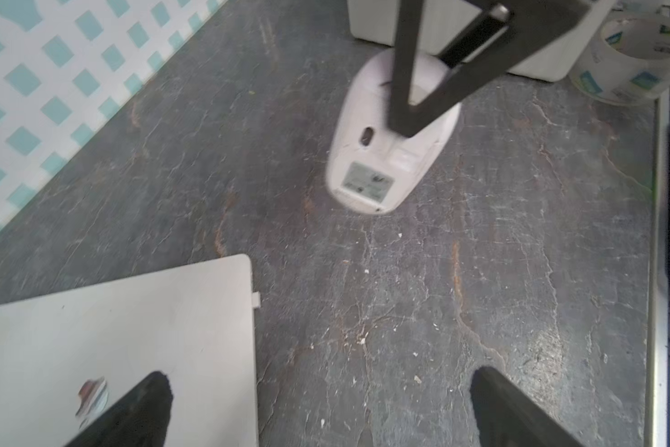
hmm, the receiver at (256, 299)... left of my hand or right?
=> Left.
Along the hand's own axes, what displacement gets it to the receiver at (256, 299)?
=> 6.4 cm left / 12.3 cm down / 18.1 cm forward.
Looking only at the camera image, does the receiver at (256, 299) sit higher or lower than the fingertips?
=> Higher.
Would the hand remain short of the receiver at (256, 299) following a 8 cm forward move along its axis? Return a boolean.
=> True
